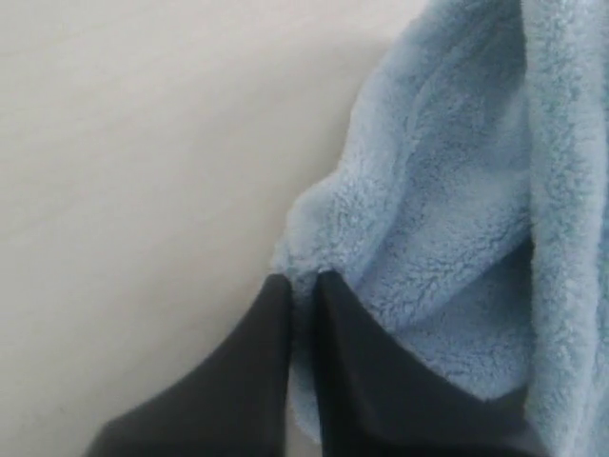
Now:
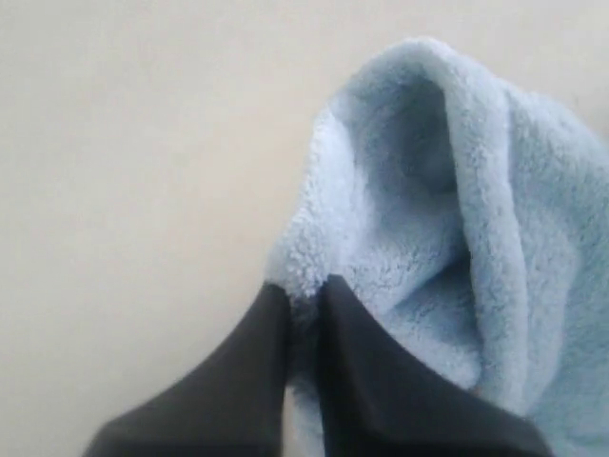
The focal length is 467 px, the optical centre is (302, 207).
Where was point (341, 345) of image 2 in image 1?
on the gripper
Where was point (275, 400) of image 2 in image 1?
on the gripper
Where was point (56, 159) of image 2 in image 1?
out of view
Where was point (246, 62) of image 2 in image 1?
out of view
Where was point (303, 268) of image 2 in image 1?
moved
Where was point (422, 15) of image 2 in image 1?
out of view
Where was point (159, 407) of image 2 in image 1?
on the gripper
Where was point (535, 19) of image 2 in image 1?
out of view
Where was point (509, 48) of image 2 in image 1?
out of view
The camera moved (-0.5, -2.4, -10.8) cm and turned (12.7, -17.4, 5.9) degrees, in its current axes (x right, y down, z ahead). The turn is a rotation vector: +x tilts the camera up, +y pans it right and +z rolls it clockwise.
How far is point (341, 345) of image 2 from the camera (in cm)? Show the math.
Match in image 1: it moves with the camera, so can't triangulate
Depth by eye ≈ 8.2 cm
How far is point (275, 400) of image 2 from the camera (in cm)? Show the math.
Match in image 1: it moves with the camera, so can't triangulate
Depth by eye ≈ 6.2 cm
